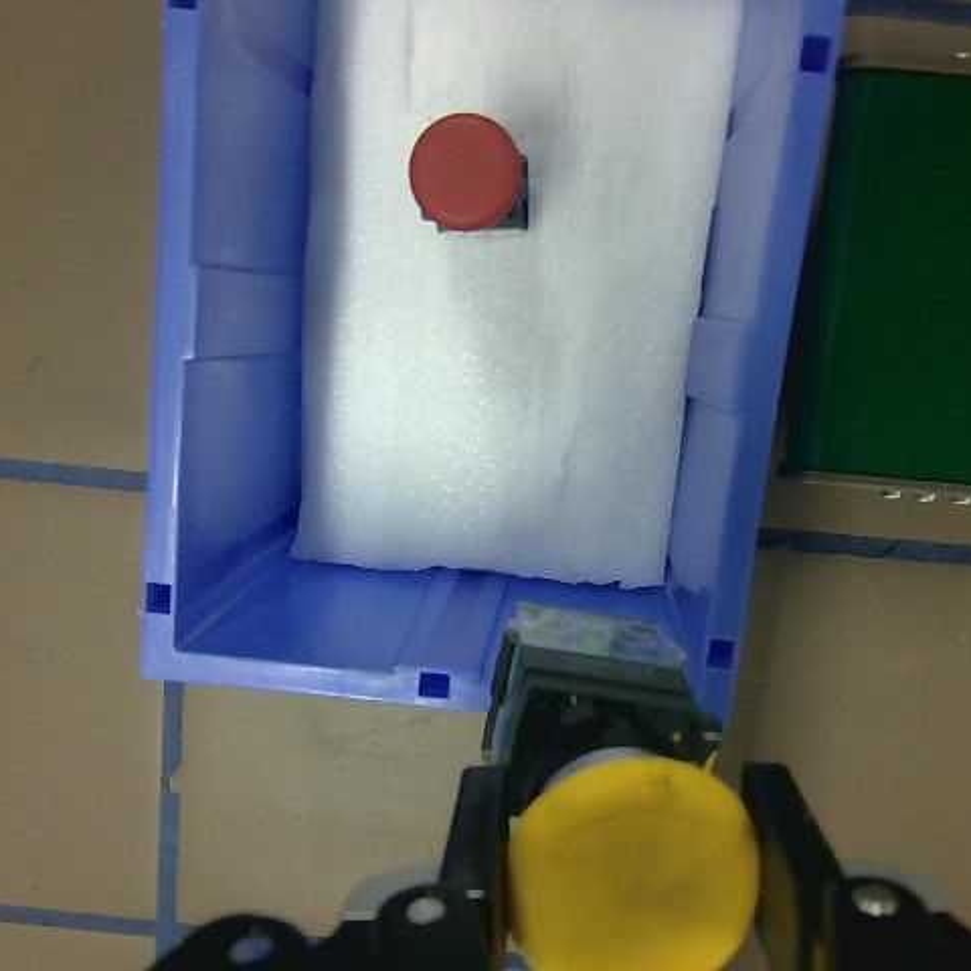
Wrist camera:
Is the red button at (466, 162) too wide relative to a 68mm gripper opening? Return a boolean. False
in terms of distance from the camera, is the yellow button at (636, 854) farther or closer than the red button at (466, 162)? Closer.
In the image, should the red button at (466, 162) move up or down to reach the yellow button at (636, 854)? Down.
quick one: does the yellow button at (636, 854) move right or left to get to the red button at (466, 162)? Left.
